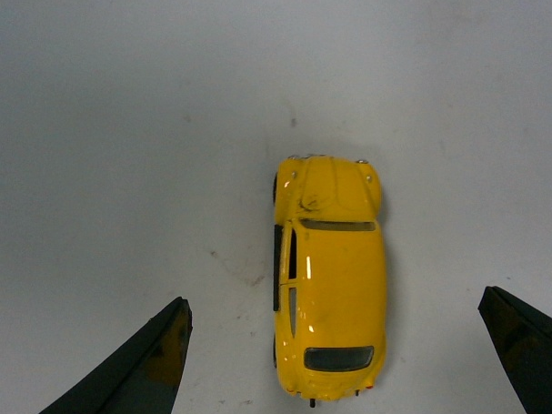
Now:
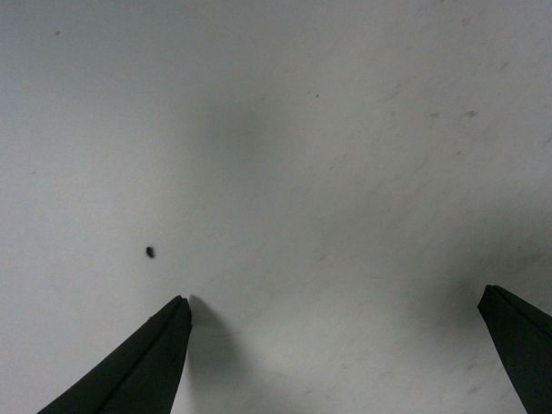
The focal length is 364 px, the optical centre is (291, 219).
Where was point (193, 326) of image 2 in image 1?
moved
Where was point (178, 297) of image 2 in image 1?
on the gripper
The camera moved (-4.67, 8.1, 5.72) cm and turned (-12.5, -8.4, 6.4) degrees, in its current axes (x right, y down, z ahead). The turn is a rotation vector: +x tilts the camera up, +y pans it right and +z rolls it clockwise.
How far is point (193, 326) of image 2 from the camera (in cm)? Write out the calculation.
Match in image 1: it moved, so can't triangulate
Depth by eye ≈ 10.1 cm
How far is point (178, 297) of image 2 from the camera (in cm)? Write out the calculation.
Match in image 1: it moves with the camera, so can't triangulate
Depth by eye ≈ 9.8 cm
